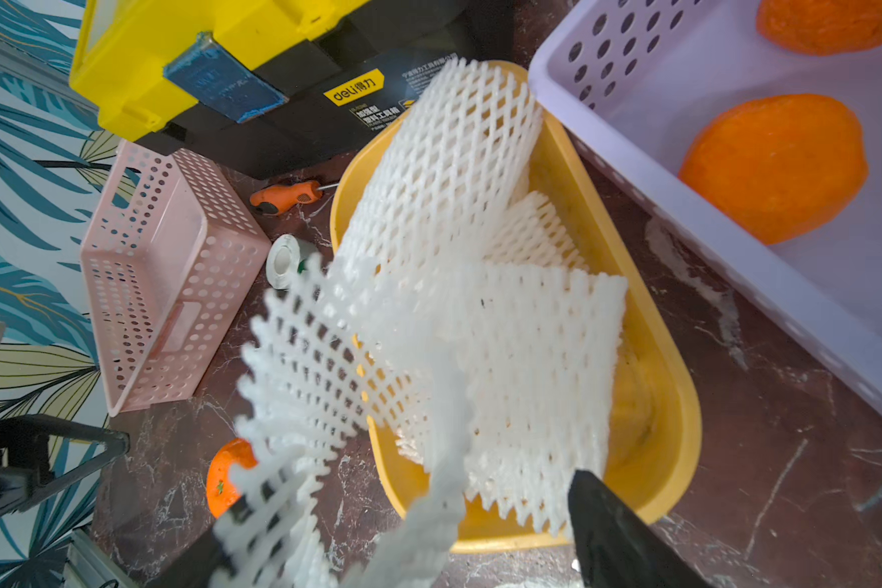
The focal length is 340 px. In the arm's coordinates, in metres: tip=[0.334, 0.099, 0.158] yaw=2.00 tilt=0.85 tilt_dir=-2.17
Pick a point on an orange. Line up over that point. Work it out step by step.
Orange: pixel (774, 163)
Going straight down, the gripper lands at: (498, 452)
Gap right in the image ≈ 0.114 m
Gap up in the image ≈ 0.113 m
Image right, in the arm's axes = (cos(yaw), sin(yaw)) = (cos(2.00), sin(2.00)) = (-0.416, 0.909)
Image up, in the arm's axes = (-sin(yaw), cos(yaw)) = (-0.909, -0.416)
Move = gap right × image right + gap up × image up = 0.114 × (-0.416, 0.909) + 0.113 × (-0.909, -0.416) = (-0.150, 0.057) m
Goal = tip + move = (0.334, 0.099) + (-0.150, 0.057) = (0.184, 0.156) m
Length of the move = √((-0.150)² + 0.057²) = 0.160 m
Lined up before the move (within 0.02 m)? 0.160 ≥ 0.02, so no
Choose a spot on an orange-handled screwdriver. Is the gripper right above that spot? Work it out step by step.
Orange-handled screwdriver: pixel (277, 198)
Going straight down, the gripper lands at: (498, 452)
Gap right in the image ≈ -0.262 m
Gap up in the image ≈ 0.210 m
Image right, in the arm's axes = (cos(yaw), sin(yaw)) = (cos(2.00), sin(2.00)) = (-0.416, 0.909)
Image up, in the arm's axes = (-sin(yaw), cos(yaw)) = (-0.909, -0.416)
Move = gap right × image right + gap up × image up = -0.262 × (-0.416, 0.909) + 0.210 × (-0.909, -0.416) = (-0.082, -0.326) m
Goal = tip + move = (0.334, 0.099) + (-0.082, -0.326) = (0.252, -0.227) m
Length of the move = √((-0.082)² + (-0.326)²) = 0.336 m
Lined up (within 0.02 m)? 0.336 ≥ 0.02, so no
